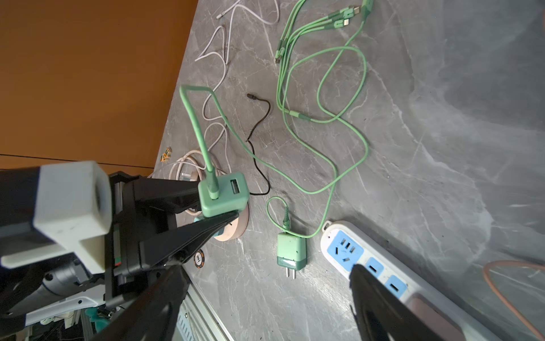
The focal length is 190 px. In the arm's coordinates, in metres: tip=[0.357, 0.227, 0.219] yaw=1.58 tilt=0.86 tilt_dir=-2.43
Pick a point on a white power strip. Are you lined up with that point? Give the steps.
White power strip: pixel (349, 247)
Where the gripper would land, going straight down: (354, 229)
Error right in the picture ~ -0.006 m
Error up in the picture ~ -0.021 m
Picture right, in the arm's axes = (cos(yaw), sin(yaw)) = (cos(1.58), sin(1.58)) = (-0.009, 1.000)
Picture up, in the arm's axes = (-sin(yaw), cos(yaw)) = (-1.000, -0.009)
Move = error right * picture right + error up * picture up = -0.006 * (-0.009, 1.000) + (-0.021) * (-1.000, -0.009) = (0.021, -0.006) m
Goal = tip + move = (0.357, 0.227) + (0.021, -0.006) = (0.378, 0.221) m
Distance to move = sqrt(0.021**2 + (-0.006)**2) = 0.022 m
Lined up (within 0.02 m)? 0.022 >= 0.02, so no
